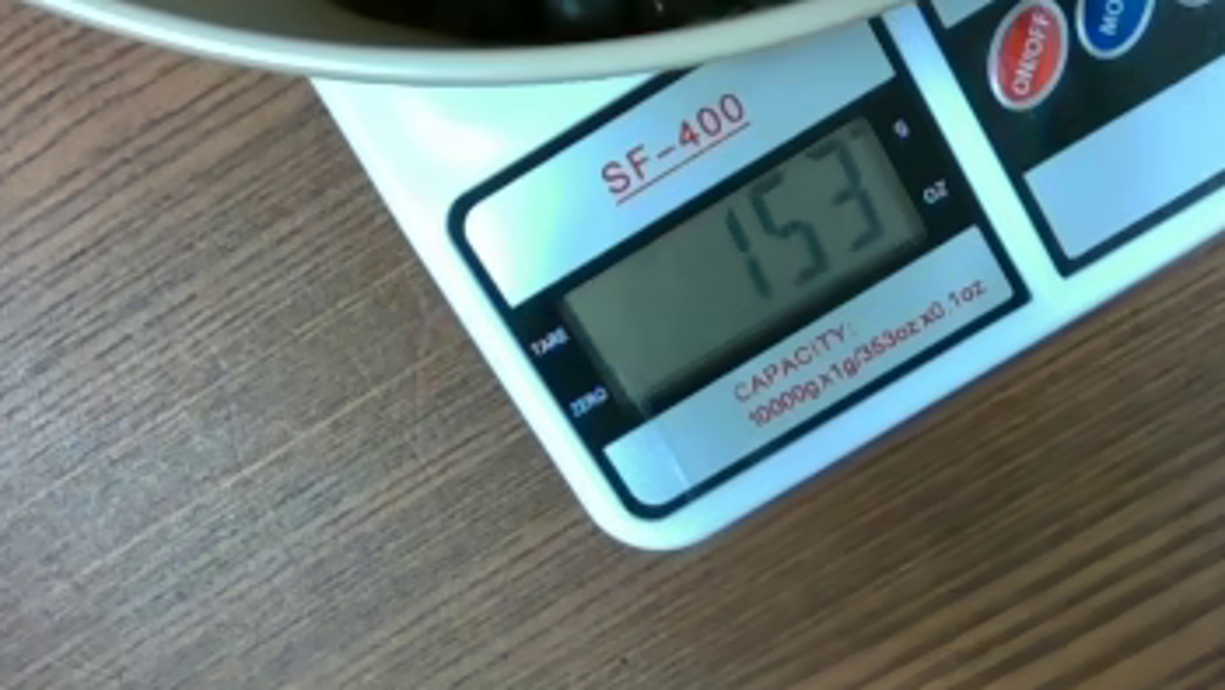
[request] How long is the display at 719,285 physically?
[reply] 5.1 centimeters
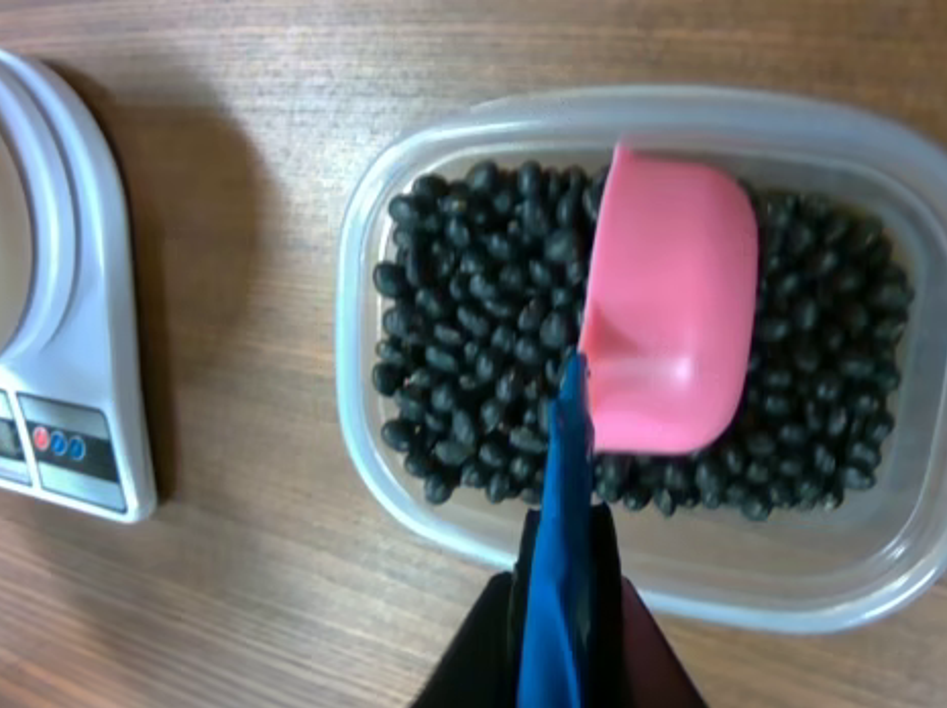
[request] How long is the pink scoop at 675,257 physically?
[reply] 6.7 centimeters
